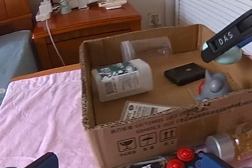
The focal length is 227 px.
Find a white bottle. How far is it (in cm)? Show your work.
Location: (121, 82)
Edge pixels: (96, 86), (151, 72)
Size in the image = √((151 - 96)² + (86 - 72)²) = 57 px
True size ≈ 8.4 cm
Depth = focal length × true size / size in the image = 227 × 8.4 / 57 = 33.5 cm
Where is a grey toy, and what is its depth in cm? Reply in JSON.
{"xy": [213, 86], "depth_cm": 27.9}
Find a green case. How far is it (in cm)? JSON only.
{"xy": [229, 57], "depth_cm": 21.9}
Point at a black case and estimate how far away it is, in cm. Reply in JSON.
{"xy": [184, 74], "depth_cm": 37.7}
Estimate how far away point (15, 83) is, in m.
0.450
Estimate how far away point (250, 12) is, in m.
0.171
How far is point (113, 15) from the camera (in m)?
0.947
